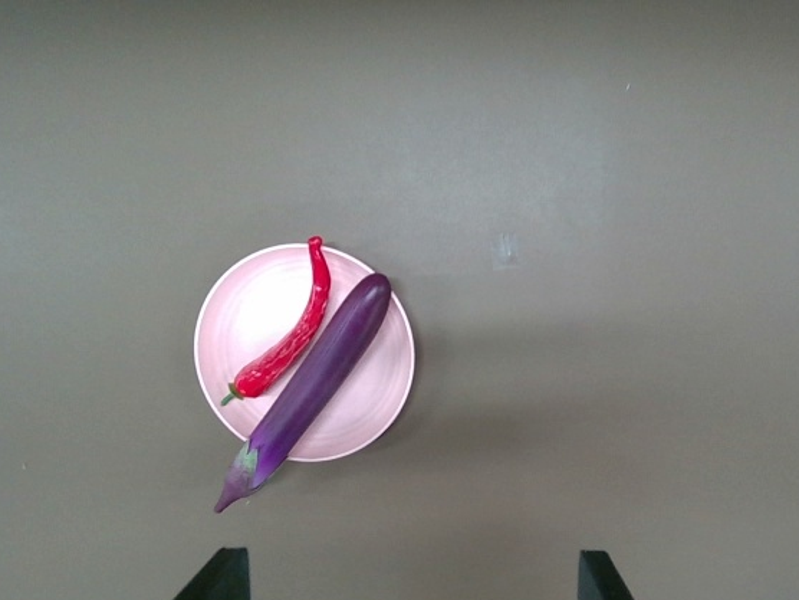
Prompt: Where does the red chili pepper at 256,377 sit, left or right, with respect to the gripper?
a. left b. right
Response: a

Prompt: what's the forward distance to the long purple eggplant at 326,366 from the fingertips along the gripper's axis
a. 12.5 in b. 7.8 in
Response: a

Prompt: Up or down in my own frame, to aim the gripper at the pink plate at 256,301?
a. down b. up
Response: b

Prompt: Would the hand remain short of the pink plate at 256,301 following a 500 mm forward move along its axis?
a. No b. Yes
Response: a

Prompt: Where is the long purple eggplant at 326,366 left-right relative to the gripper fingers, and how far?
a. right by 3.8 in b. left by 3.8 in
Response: b

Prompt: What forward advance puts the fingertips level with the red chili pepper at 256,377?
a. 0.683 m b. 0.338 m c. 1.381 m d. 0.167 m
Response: b

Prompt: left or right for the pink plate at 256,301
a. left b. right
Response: a

